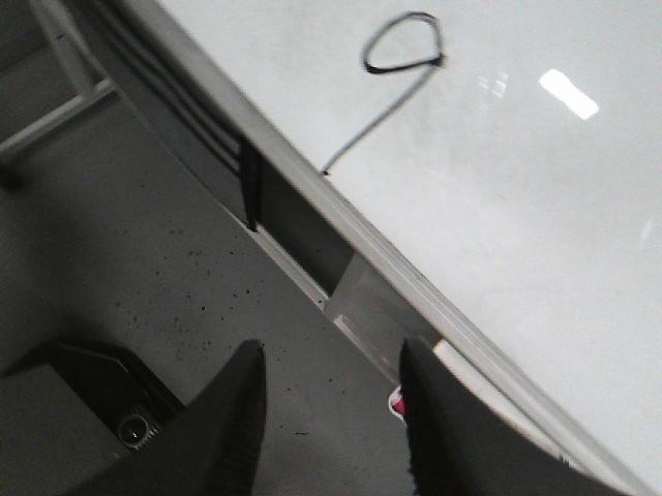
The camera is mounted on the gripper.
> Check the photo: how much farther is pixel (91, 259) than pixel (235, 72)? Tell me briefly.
Looks like 0.798 metres.
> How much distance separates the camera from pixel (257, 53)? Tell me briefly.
0.323 metres or so.
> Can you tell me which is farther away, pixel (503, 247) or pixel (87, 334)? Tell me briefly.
Looks like pixel (87, 334).
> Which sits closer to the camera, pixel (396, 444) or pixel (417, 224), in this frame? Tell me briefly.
Pixel (417, 224), it seems.
